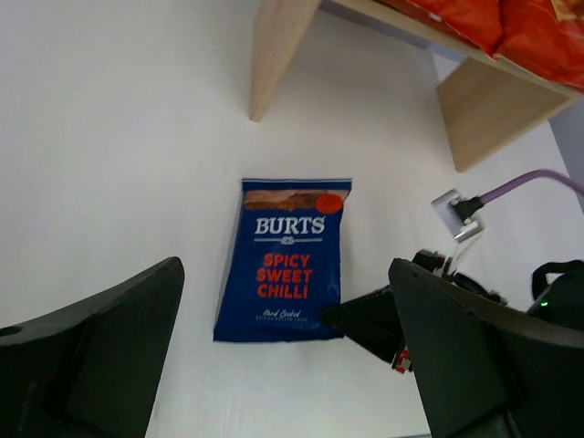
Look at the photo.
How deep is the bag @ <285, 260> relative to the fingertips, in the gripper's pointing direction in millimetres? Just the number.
135

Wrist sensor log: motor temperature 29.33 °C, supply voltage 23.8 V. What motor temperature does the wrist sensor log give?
The motor temperature is 29.33 °C.

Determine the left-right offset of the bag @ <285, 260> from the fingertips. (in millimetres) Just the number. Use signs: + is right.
-8

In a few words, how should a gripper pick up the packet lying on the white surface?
Gently, without crushing the contents

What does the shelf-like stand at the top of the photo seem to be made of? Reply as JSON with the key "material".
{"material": "wood"}

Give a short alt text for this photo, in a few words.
Snack packet between dark gripper fingers

